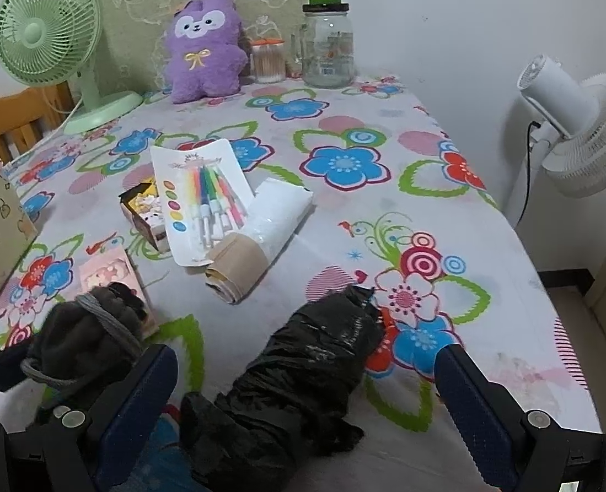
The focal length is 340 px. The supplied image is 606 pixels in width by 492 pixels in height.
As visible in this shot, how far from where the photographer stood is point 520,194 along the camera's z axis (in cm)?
60.1

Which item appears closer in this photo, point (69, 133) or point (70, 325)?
point (70, 325)

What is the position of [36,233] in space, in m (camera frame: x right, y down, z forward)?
(-0.265, -0.014, 0.261)

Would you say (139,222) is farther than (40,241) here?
No

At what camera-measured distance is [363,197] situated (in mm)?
263

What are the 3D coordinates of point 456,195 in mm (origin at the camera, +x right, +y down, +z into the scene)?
(127, -43, 260)

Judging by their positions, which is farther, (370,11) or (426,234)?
(370,11)

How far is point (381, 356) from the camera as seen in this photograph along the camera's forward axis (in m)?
0.159

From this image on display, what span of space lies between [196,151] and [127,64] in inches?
20.99

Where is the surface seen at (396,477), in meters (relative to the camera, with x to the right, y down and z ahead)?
(0.039, 0.096, 0.113)

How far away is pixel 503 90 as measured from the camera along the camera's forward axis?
0.598 metres

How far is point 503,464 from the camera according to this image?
59 millimetres

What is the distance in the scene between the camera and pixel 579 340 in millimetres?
863

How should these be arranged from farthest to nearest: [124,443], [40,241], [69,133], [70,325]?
[69,133] > [40,241] > [70,325] > [124,443]

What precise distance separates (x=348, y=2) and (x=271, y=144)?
1.325 ft

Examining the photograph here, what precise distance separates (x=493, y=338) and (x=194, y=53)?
0.555 m

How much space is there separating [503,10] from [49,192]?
843 mm

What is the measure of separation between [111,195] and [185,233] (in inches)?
5.89

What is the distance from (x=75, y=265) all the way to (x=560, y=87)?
0.723 metres

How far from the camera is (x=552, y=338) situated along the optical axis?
0.153 metres

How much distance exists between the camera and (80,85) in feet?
1.601

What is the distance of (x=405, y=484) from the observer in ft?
0.363

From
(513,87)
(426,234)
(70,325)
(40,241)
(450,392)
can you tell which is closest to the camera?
(450,392)
